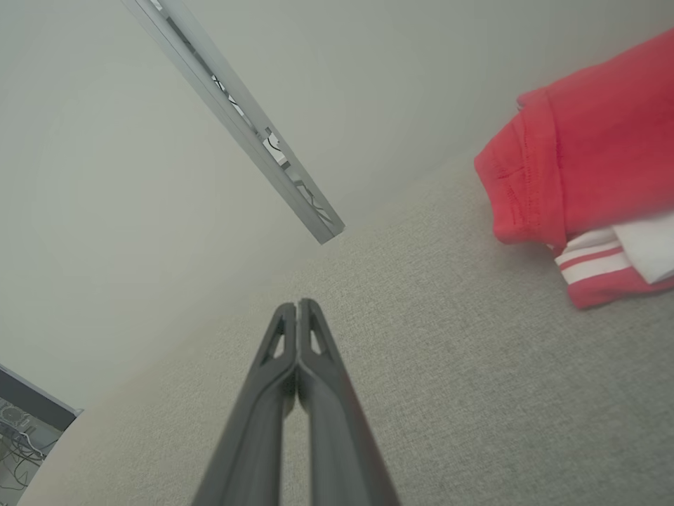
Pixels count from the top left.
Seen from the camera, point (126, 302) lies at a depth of 0.806 metres.
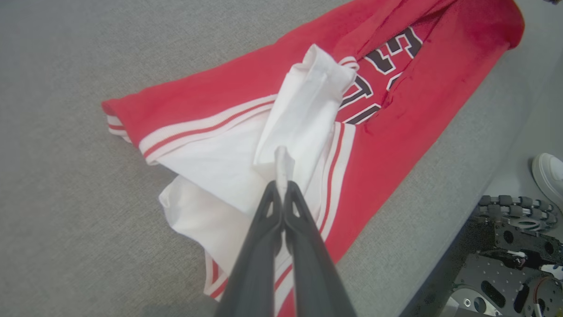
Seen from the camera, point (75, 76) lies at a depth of 0.194 metres.
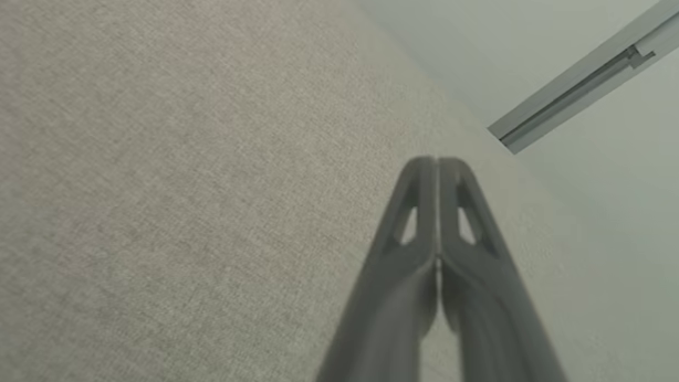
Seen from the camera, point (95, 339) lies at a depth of 0.176 metres.
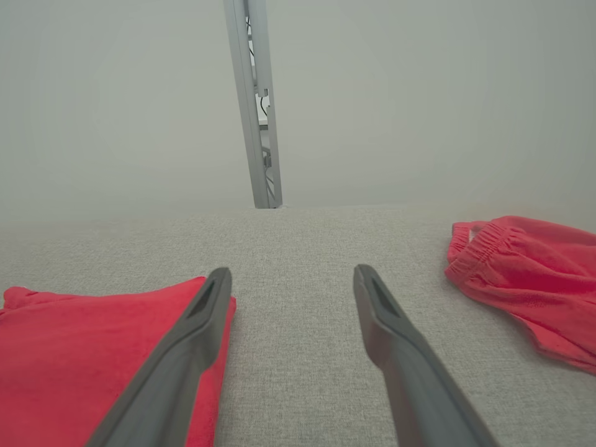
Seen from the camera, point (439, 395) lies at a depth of 0.060 metres.
